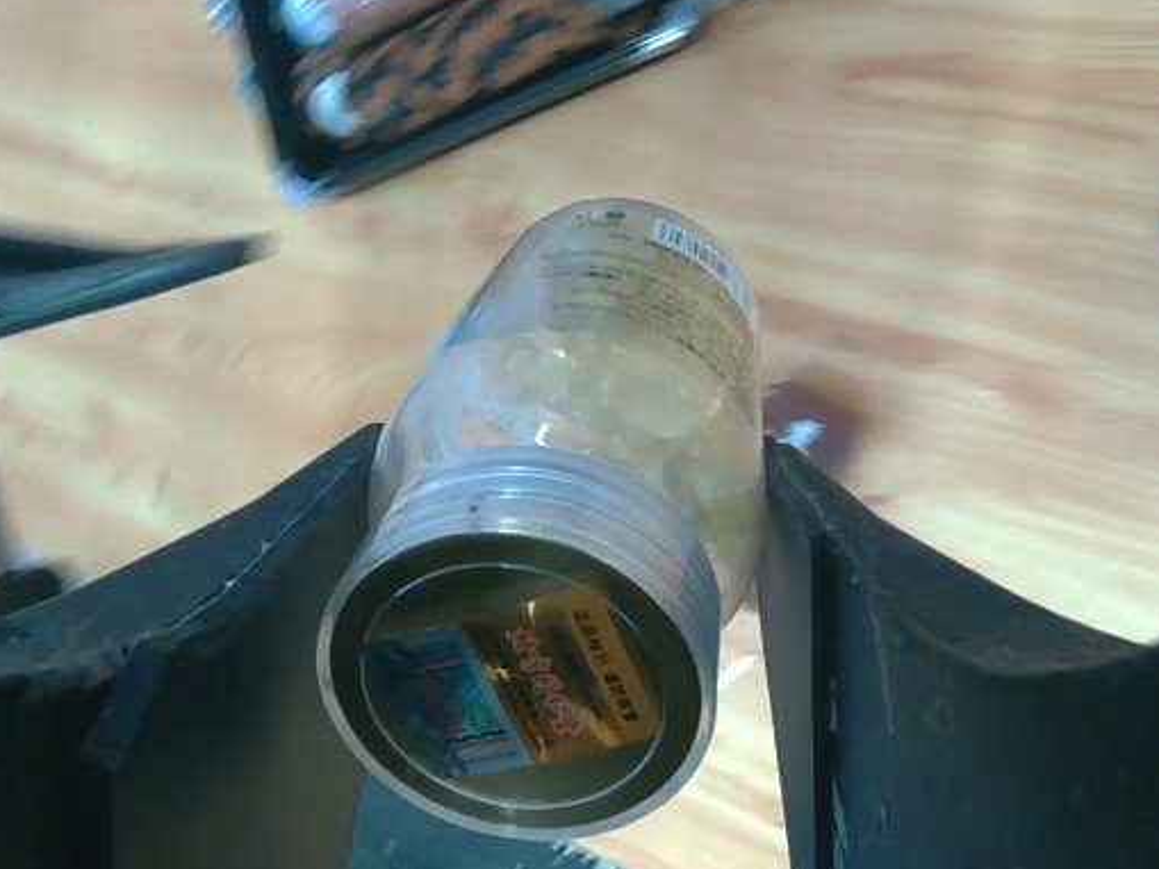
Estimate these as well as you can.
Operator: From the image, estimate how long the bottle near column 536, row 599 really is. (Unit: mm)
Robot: Probably 91 mm.
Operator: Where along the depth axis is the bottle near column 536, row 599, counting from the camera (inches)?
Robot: Depth: 3.9 in.
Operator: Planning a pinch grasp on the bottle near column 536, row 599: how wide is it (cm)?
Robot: That'd be about 4.8 cm.
